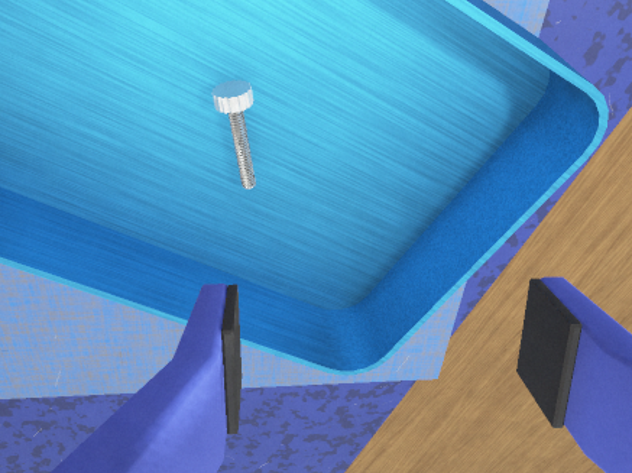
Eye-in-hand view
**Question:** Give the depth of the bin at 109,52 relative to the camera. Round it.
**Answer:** 29 cm

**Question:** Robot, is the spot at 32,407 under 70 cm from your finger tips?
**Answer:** yes

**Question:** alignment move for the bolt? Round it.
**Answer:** left by 4 cm; up by 1 cm

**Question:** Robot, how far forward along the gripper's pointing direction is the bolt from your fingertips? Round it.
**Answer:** 20 cm

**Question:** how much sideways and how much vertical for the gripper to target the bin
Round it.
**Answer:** left by 10 cm; up by 3 cm

